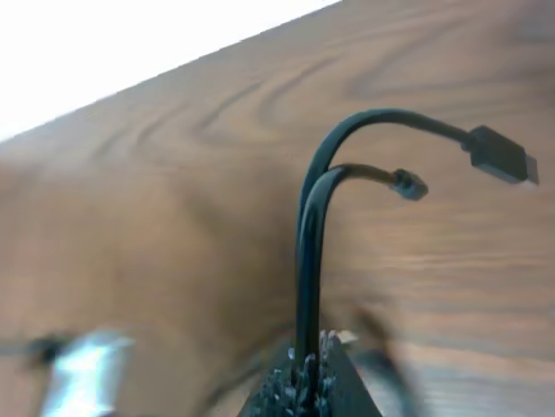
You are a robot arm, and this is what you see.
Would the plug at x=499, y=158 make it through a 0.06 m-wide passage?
yes

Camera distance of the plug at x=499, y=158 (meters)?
0.304

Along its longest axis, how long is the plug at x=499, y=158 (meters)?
0.047

